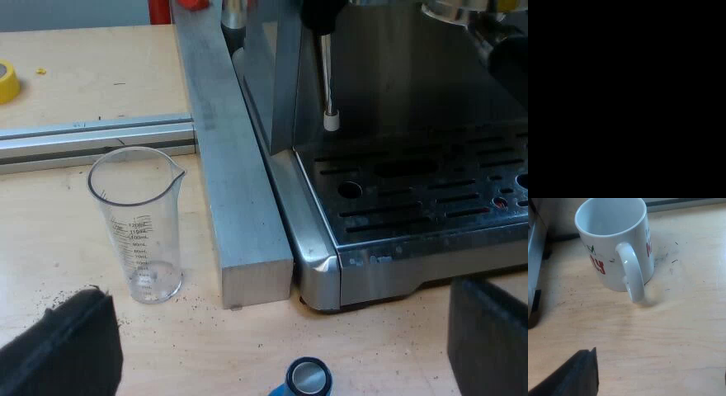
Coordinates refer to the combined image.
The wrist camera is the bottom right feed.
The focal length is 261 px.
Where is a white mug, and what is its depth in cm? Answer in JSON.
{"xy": [614, 245], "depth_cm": 28.6}
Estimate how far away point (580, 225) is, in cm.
30.2
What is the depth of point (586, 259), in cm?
39.6
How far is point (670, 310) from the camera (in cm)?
33.0
